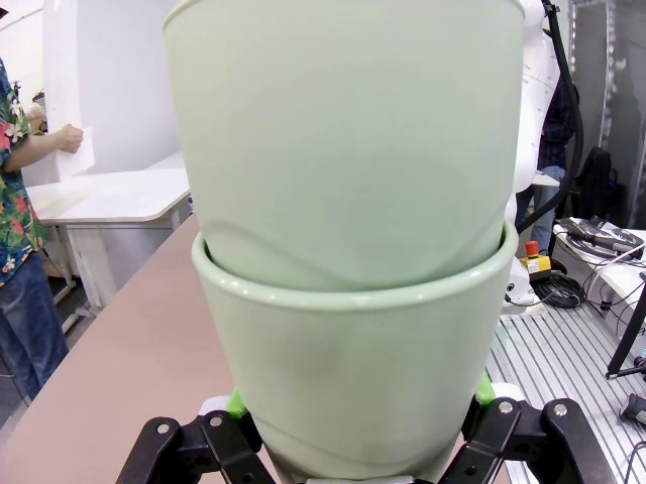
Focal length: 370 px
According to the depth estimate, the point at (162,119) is 249 centimetres from the camera.
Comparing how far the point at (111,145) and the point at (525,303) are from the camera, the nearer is the point at (525,303).
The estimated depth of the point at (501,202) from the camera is 7 centimetres.
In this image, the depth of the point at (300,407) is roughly 8 centimetres.
